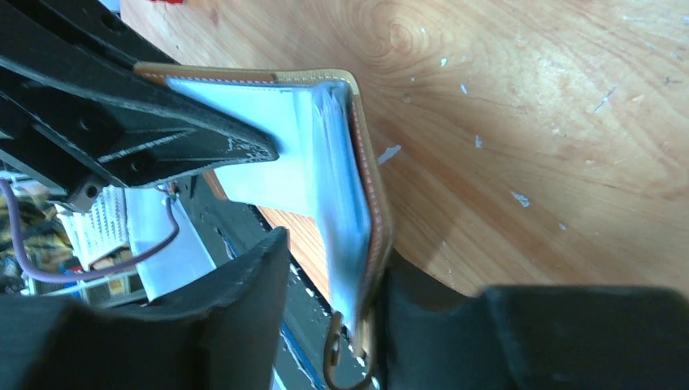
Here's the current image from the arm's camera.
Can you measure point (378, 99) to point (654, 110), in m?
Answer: The distance is about 0.102 m.
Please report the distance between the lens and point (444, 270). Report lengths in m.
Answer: That's 0.156 m.
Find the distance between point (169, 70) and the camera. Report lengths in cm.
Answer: About 13.9 cm.
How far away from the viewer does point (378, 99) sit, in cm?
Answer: It's 16.7 cm away.
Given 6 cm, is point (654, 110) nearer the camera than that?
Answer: no
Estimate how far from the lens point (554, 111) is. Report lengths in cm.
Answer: Close to 11.1 cm.
